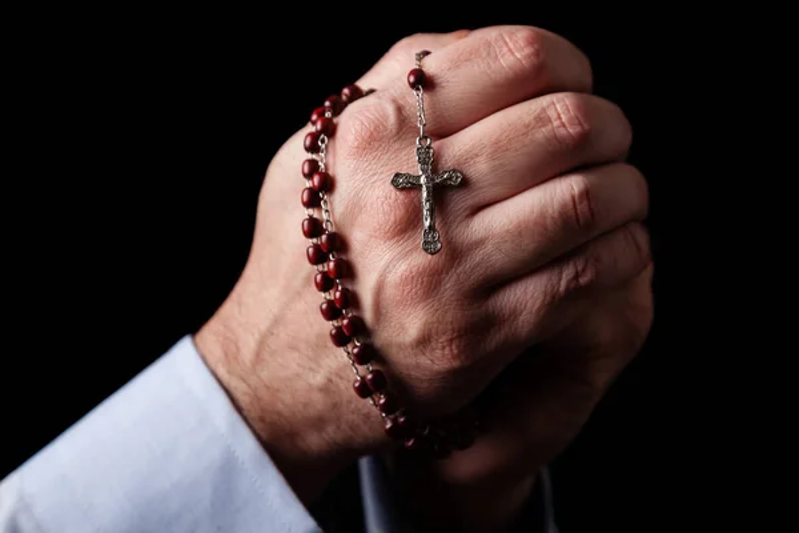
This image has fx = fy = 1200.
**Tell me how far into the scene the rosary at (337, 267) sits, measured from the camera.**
About 13.7 inches

